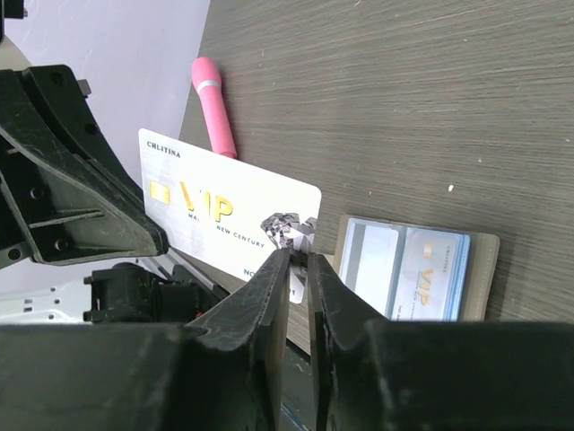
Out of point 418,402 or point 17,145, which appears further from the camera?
point 17,145

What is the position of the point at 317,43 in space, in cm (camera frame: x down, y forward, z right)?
(-20.2, 45.5, 3.7)

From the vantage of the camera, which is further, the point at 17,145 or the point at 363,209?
the point at 363,209

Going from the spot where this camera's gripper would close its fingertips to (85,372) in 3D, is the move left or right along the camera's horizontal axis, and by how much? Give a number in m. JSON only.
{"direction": "left", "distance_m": 0.020}

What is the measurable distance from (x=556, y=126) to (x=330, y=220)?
0.209 m

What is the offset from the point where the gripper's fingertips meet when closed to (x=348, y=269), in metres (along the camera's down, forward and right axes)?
(0.032, 0.201, 0.053)

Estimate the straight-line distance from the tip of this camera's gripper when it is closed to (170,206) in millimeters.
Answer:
63

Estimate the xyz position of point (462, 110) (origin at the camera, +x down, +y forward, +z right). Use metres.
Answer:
(-0.082, 0.296, 0.137)

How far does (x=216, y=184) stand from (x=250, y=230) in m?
0.023

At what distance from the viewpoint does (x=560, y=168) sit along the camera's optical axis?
237 mm

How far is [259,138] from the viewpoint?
52.4 cm

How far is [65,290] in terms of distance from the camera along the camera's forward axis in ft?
1.574

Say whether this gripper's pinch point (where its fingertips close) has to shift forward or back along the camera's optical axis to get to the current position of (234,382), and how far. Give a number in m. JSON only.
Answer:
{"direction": "back", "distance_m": 0.098}

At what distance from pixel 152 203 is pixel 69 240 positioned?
0.233ft

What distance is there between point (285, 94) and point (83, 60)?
0.425 m

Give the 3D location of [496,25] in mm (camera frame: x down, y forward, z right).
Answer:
(-143, 285, 158)

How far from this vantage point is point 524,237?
248 mm

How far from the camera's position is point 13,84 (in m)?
0.197

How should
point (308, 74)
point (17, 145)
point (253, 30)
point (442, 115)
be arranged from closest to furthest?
point (17, 145) → point (442, 115) → point (308, 74) → point (253, 30)

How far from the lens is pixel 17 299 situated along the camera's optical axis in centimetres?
46.3

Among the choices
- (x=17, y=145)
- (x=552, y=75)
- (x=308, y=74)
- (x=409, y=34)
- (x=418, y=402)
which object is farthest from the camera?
(x=308, y=74)

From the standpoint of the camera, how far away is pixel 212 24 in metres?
0.712

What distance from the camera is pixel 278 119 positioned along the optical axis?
494 millimetres

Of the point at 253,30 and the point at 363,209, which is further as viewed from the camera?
the point at 253,30

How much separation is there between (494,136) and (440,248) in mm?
90

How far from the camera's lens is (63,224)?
0.702 feet

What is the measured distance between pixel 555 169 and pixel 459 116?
0.084 meters
